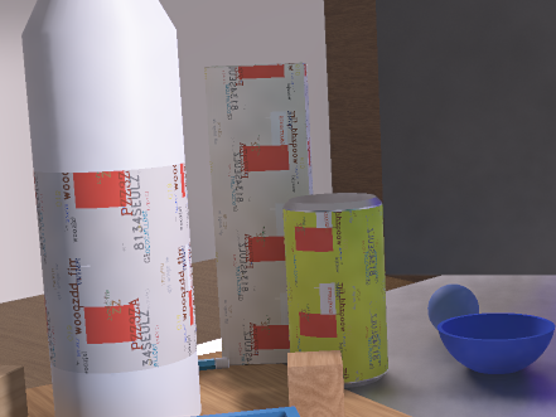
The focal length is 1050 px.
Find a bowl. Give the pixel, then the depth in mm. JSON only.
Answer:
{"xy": [496, 352], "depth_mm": 670}

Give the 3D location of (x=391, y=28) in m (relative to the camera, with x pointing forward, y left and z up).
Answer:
(0.583, -0.063, 0.100)

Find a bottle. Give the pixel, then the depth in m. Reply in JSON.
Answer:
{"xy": [110, 182], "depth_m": 0.588}

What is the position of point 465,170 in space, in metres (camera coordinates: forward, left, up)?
(0.581, -0.105, 0.021)

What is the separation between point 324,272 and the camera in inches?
26.29

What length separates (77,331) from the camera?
602 mm

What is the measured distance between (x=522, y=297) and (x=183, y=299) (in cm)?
40.5

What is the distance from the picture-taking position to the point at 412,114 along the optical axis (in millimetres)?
585

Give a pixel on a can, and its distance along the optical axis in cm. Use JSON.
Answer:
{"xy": [338, 281], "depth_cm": 66.7}

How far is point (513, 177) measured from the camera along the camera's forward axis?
57.3 centimetres

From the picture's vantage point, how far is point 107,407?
603mm

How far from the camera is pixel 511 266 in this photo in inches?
22.84

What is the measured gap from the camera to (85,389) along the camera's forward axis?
60.6 centimetres

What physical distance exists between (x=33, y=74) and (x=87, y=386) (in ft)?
0.59

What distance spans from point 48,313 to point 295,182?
200mm

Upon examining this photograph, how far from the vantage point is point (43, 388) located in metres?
0.72

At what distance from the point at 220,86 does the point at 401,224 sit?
7.65 inches
